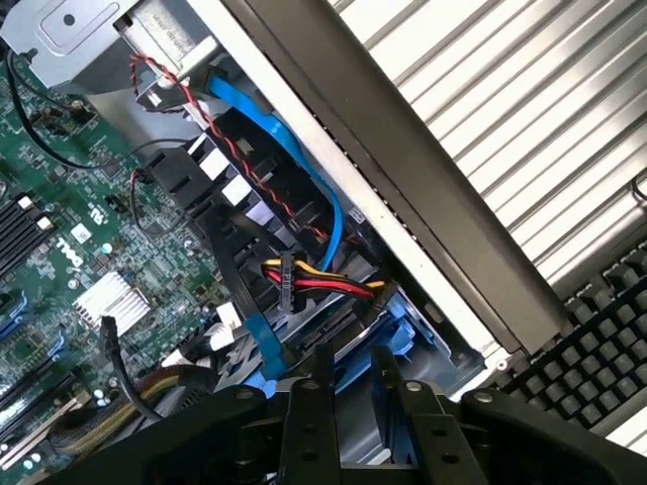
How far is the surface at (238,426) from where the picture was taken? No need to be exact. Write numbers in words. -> Nine centimetres.
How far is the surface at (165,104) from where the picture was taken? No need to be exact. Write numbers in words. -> Nineteen centimetres.
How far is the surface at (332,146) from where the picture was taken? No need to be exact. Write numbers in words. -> Seventeen centimetres.
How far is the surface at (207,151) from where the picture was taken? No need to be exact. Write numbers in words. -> Twenty-four centimetres.
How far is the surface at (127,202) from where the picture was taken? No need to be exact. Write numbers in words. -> Thirty-two centimetres.
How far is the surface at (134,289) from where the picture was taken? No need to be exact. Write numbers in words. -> Thirty-two centimetres.
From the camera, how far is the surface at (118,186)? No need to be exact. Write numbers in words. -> Thirty-two centimetres.
